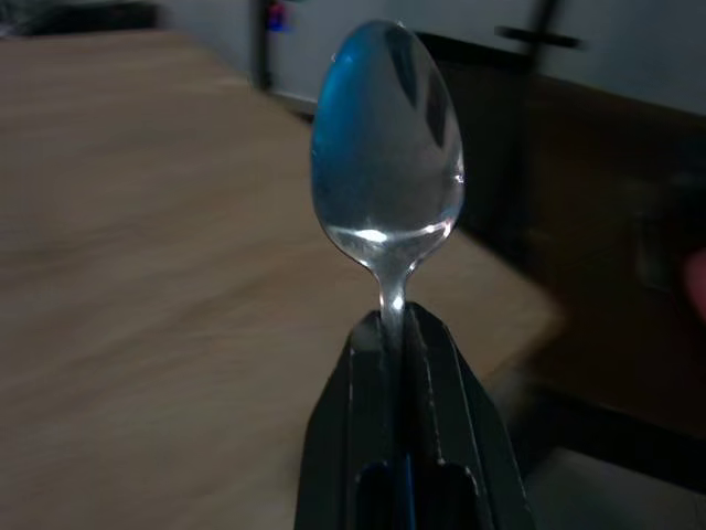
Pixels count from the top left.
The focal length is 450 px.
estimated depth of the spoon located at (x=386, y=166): 12 centimeters.
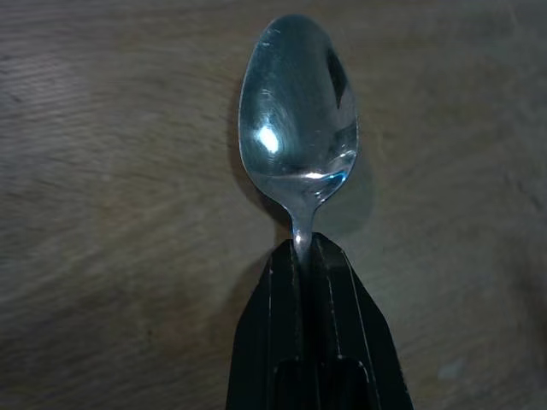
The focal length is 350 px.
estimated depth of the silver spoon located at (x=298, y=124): 11 centimeters.
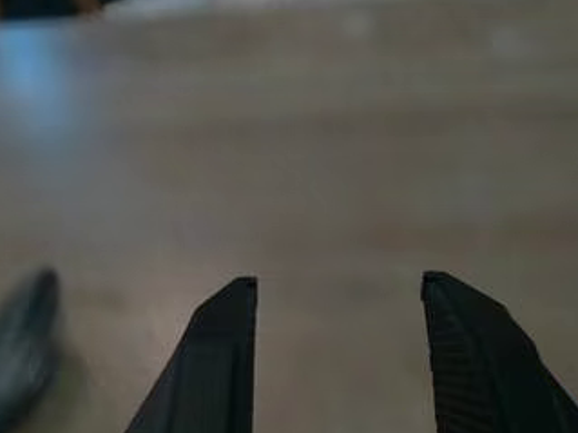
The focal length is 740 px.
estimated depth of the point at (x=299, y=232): 26 centimeters.
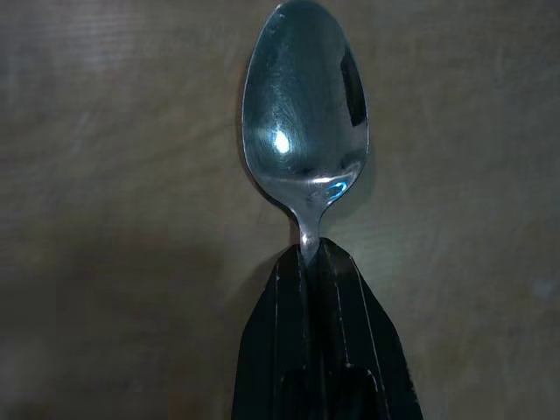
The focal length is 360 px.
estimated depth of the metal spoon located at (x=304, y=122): 11 centimeters.
